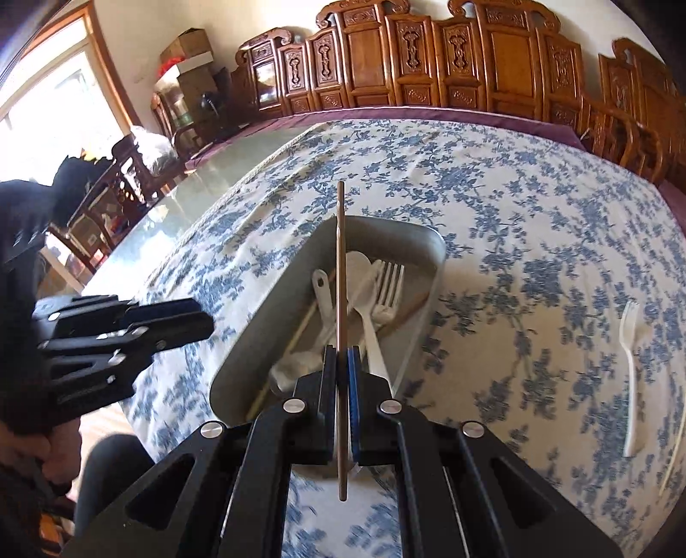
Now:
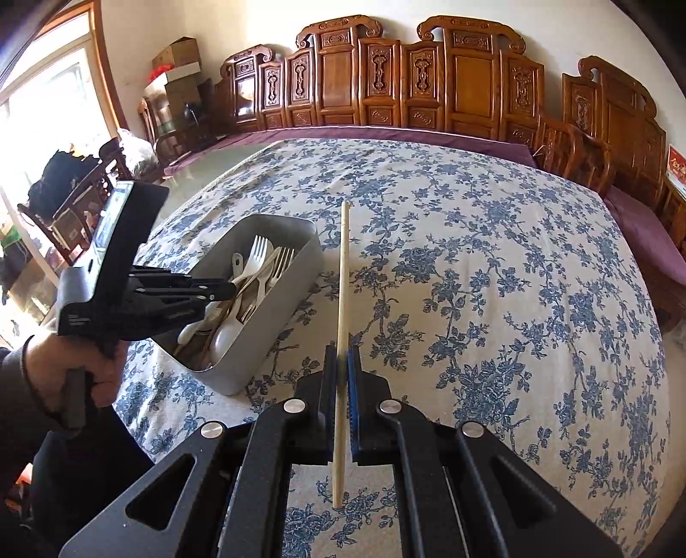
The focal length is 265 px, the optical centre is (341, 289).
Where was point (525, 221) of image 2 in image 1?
[615, 224]
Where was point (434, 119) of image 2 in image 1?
[475, 98]
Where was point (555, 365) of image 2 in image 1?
[660, 389]
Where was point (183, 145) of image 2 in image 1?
[202, 137]
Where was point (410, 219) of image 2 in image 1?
[517, 221]
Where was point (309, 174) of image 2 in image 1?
[374, 160]
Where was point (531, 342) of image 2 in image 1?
[644, 368]
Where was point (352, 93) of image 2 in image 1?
[385, 72]
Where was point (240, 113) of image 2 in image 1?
[262, 99]
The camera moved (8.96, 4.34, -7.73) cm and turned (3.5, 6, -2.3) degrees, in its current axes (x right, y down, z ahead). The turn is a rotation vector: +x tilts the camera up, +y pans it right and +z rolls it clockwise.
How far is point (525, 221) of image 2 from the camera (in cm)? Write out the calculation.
Same point in image 1: (615, 224)
Lens distortion: too large to triangulate
Depth by eye ≈ 34.4 cm
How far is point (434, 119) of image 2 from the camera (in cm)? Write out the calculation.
Same point in image 1: (475, 98)
Lens distortion: too large to triangulate
Depth by eye ≈ 101.3 cm
